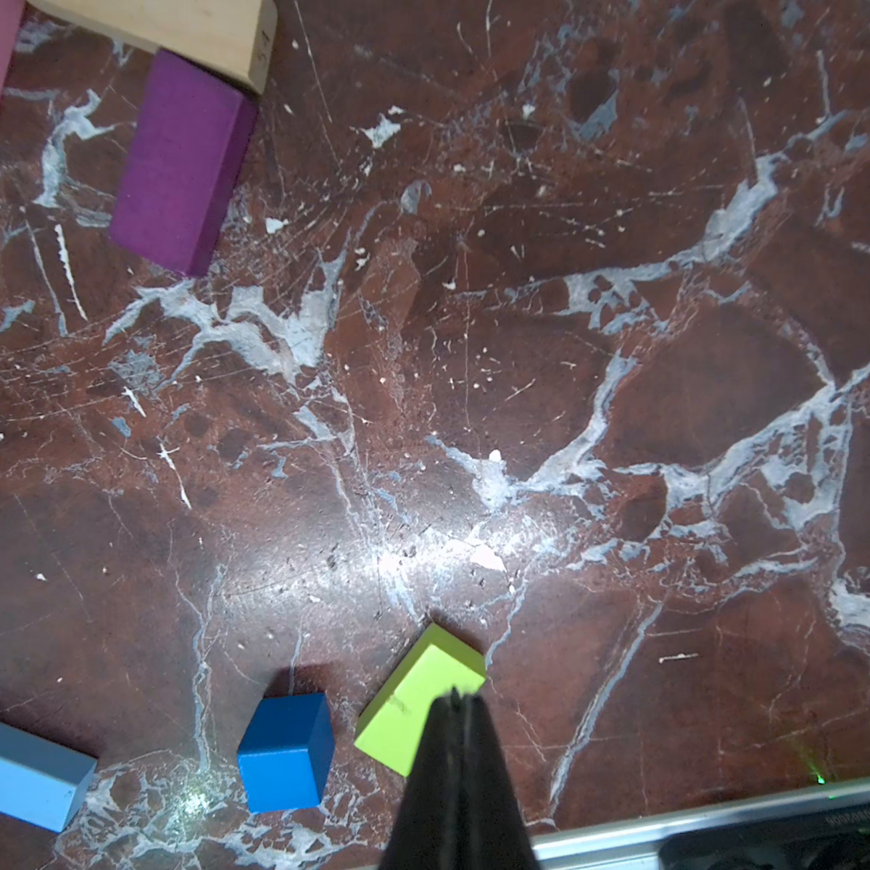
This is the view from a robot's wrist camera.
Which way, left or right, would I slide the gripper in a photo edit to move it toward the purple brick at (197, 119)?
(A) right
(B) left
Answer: B
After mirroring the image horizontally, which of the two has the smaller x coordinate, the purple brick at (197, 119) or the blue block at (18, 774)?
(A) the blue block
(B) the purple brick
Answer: B
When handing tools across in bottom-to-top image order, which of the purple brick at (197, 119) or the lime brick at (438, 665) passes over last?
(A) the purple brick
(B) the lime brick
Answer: A
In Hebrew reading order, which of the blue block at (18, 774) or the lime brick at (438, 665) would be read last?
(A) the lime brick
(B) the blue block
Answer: B
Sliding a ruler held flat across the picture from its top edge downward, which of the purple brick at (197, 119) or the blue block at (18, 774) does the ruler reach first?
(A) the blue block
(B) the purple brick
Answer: B
